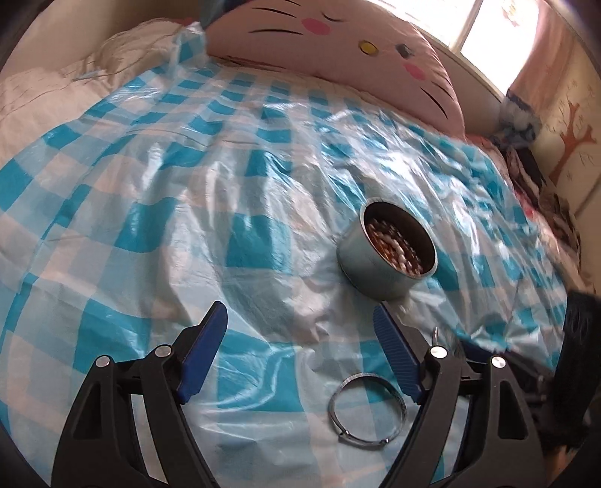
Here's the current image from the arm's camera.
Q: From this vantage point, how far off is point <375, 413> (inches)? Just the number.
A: 5.2
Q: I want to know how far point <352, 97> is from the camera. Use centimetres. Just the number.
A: 63.5
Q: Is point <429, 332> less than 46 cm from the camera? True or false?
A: True
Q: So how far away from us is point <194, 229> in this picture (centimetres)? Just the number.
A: 17.8
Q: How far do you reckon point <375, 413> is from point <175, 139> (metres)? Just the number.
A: 0.363
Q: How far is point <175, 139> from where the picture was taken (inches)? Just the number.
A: 9.8
